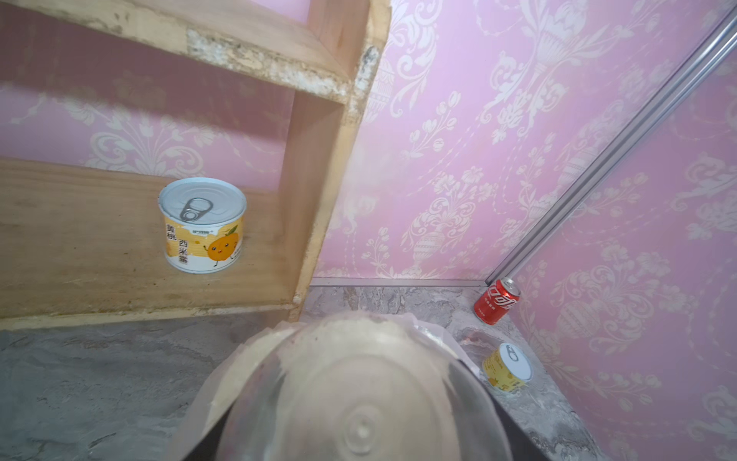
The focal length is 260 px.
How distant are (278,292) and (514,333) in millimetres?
676

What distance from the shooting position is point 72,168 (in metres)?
0.306

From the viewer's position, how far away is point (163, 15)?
0.389 feet

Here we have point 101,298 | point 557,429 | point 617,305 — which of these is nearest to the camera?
point 101,298

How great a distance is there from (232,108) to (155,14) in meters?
0.262

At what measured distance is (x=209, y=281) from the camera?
26.3cm

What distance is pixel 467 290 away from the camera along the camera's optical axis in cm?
75.7

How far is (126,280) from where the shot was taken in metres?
0.237

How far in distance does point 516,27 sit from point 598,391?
0.740 meters

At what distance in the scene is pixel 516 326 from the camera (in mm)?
782

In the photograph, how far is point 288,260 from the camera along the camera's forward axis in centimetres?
30.7

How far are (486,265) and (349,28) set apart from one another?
773 mm

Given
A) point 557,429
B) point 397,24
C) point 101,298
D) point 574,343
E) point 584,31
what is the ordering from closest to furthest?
point 101,298 → point 397,24 → point 584,31 → point 557,429 → point 574,343

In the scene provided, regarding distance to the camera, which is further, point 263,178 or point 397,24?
point 263,178

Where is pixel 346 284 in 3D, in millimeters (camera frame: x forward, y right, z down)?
(613, -45, 128)

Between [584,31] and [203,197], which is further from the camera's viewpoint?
[584,31]

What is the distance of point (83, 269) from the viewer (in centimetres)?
23.0

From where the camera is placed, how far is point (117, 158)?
1.167 ft

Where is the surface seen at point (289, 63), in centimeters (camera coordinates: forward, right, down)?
(14.4, -4.3, -8.5)

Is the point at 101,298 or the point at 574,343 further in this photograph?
the point at 574,343

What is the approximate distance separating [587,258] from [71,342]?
1004 millimetres

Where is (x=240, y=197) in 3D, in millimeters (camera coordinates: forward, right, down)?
(280, -135, -30)

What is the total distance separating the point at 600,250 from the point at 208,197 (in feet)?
2.657
